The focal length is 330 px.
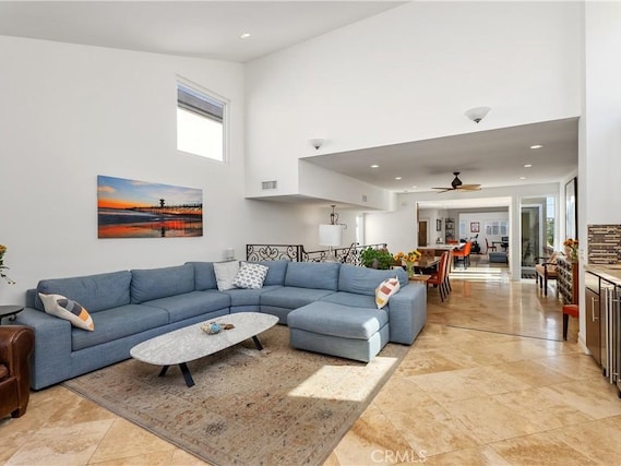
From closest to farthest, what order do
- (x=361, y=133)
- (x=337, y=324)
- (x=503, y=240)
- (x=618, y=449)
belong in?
(x=618, y=449) < (x=337, y=324) < (x=361, y=133) < (x=503, y=240)

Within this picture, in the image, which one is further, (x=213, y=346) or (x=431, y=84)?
(x=431, y=84)

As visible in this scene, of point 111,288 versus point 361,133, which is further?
point 361,133

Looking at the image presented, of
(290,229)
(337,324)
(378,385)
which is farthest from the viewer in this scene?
(290,229)

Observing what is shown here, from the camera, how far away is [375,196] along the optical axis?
8.67m

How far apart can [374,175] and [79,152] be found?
520 centimetres

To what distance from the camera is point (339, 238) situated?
589cm

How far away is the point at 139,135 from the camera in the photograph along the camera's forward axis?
4458 millimetres

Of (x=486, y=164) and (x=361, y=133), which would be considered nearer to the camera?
(x=361, y=133)

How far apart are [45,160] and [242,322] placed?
2.76m

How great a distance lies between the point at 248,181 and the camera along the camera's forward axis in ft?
19.7

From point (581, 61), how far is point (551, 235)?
21.0ft

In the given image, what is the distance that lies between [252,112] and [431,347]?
190 inches

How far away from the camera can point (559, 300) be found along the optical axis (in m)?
5.77

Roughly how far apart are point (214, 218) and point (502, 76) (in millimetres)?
4537

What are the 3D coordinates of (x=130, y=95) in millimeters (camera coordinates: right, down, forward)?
(-2388, -1823, 4350)

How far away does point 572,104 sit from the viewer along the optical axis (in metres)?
3.50

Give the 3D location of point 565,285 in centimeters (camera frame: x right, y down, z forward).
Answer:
(415, 85, 524)

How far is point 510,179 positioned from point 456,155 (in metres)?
3.31

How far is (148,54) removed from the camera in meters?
4.56

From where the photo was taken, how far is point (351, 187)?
24.1 feet

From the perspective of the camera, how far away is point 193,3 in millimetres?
3591

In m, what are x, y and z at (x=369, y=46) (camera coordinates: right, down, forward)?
(0.85, -2.67, 4.66)
